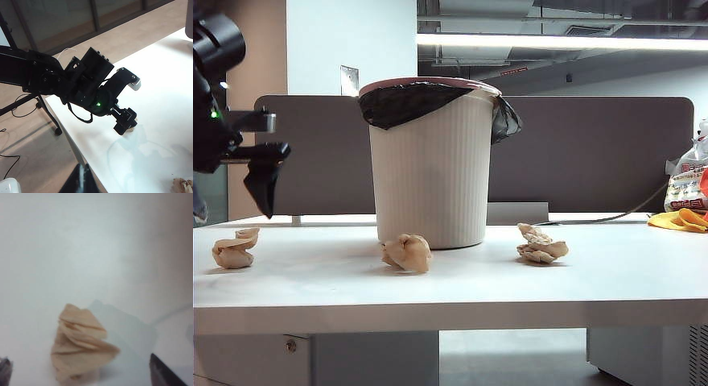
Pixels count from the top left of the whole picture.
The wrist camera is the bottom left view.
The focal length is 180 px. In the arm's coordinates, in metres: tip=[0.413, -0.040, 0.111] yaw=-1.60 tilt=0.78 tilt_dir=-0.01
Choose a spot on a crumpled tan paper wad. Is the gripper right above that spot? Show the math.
Crumpled tan paper wad: at (82, 347)
Where the gripper would land: (84, 357)
Error right in the picture ~ -0.002 m
Error up in the picture ~ 0.006 m
Picture right, in the arm's axes = (cos(yaw), sin(yaw)) = (cos(-1.60), sin(-1.60)) = (-0.029, -1.000)
Picture up, in the arm's axes = (-sin(yaw), cos(yaw)) = (1.000, -0.029)
Move = error right * picture right + error up * picture up = -0.002 * (-0.029, -1.000) + 0.006 * (1.000, -0.029) = (0.006, 0.002) m
Target = tip + move = (0.413, -0.040) + (0.006, 0.002) = (0.419, -0.038) m
Distance to move = sqrt(0.006**2 + 0.002**2) = 0.006 m
Lined up (within 0.02 m)? 0.006 < 0.02, so yes
